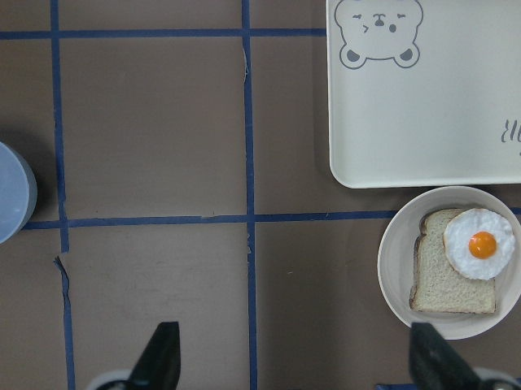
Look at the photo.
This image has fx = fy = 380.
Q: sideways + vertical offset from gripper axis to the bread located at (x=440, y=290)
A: Shift 215 millimeters to the right and 100 millimeters down.
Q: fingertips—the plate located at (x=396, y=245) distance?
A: It's 375 millimeters.
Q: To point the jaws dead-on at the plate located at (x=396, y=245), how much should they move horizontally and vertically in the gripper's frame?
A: In the gripper's own frame, pointing the fingers straight at the plate located at (x=396, y=245) calls for a shift of 162 millimeters to the right and 46 millimeters down.
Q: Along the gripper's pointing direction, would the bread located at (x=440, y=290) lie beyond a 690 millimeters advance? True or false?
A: false
